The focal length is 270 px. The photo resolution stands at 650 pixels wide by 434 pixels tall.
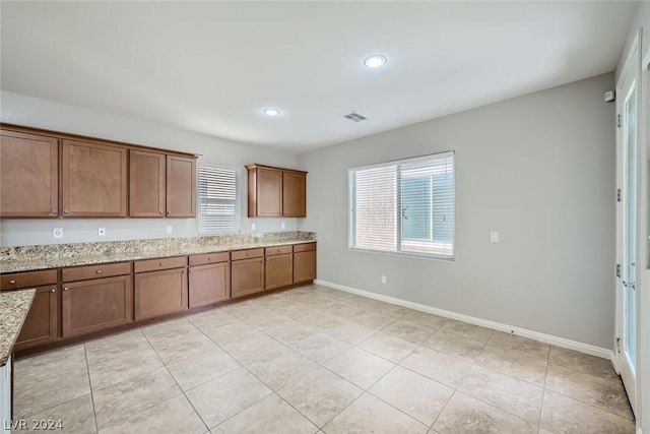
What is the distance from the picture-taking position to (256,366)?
2.48 meters

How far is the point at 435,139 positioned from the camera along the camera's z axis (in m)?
3.71

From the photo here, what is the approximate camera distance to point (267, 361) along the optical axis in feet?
8.41

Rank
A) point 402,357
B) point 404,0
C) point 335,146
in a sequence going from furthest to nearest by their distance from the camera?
point 335,146
point 402,357
point 404,0

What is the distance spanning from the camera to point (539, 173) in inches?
114

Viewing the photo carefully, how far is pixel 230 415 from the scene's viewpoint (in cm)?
188

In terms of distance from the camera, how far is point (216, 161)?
15.1 ft

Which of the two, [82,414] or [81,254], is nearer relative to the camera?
[82,414]

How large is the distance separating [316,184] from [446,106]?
2799mm

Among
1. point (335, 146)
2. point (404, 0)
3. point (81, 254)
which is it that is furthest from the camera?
point (335, 146)

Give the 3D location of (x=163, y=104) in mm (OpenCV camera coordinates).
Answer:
(-1901, -1323, 3197)

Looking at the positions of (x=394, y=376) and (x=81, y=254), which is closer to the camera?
(x=394, y=376)

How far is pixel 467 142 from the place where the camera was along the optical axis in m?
3.41

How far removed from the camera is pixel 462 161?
3.46 m

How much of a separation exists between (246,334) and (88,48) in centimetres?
302

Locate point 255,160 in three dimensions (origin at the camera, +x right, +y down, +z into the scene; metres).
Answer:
(-1.31, -1.07, 5.14)

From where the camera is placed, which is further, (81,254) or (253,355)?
(81,254)

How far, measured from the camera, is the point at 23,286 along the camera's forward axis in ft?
8.40

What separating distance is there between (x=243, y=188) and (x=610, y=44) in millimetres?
4735

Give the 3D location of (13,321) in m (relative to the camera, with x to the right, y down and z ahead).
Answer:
(-1.50, 0.50, 1.31)

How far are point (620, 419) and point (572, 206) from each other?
5.84 feet

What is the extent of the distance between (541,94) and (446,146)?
106 centimetres

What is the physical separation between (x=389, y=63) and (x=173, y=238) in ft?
12.1
